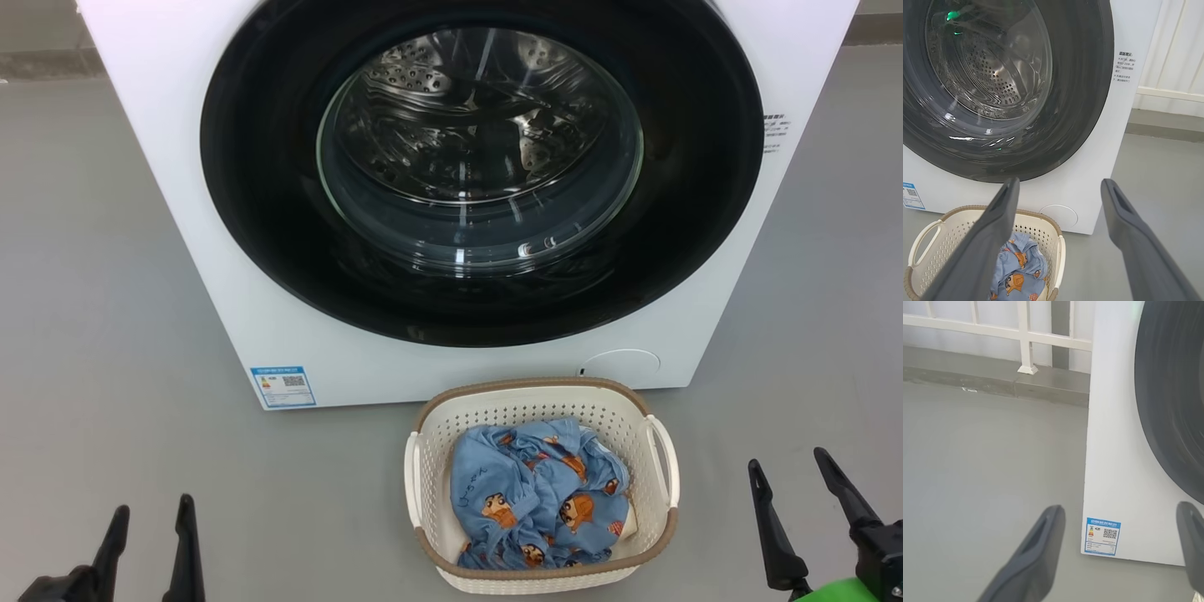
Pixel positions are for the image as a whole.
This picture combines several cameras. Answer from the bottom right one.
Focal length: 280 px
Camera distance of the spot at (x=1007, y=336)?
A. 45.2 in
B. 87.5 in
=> A
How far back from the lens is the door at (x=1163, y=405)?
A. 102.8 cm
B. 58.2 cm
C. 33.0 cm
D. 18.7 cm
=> C
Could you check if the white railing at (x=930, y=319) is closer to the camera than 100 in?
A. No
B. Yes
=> B
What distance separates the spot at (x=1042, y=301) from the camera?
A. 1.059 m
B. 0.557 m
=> A
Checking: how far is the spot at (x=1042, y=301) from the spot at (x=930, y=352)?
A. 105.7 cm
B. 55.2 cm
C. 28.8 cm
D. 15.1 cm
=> B
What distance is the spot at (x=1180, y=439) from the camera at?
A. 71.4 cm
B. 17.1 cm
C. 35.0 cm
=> C
